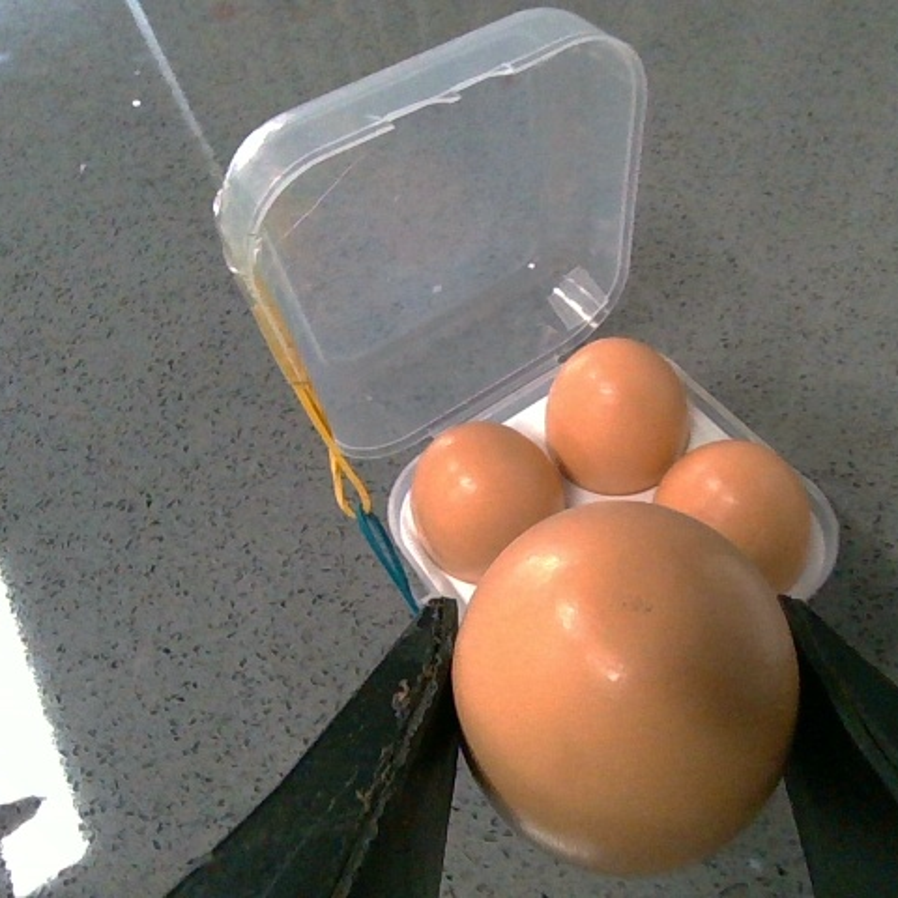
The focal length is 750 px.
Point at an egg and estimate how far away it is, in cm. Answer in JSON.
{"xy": [625, 668], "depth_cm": 7.4}
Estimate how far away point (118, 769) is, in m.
0.213
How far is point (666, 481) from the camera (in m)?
0.197
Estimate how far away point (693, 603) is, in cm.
7.8
